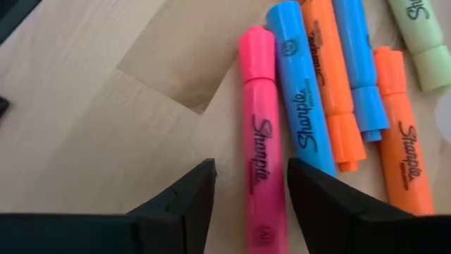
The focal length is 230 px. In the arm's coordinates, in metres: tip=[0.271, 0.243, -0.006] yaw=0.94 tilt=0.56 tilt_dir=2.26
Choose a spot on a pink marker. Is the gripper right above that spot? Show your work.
Pink marker: at (262, 147)
Going straight down, the gripper lands at: (248, 166)
Gap right in the picture ~ 0.003 m
Gap up in the picture ~ 0.007 m
Picture right, in the arm's axes = (cos(yaw), sin(yaw)) = (cos(0.94), sin(0.94)) = (0.590, 0.808)
Picture up, in the arm's axes = (-sin(yaw), cos(yaw)) = (-0.808, 0.590)
Move = gap right * picture right + gap up * picture up = 0.003 * (0.590, 0.808) + 0.007 * (-0.808, 0.590) = (-0.004, 0.007) m
New position = tip + move = (0.271, 0.243) + (-0.004, 0.007) = (0.267, 0.250) m
Length of the move = sqrt((-0.004)**2 + 0.007**2) = 0.008 m
Lined up (within 0.02 m)? 0.008 < 0.02, so yes
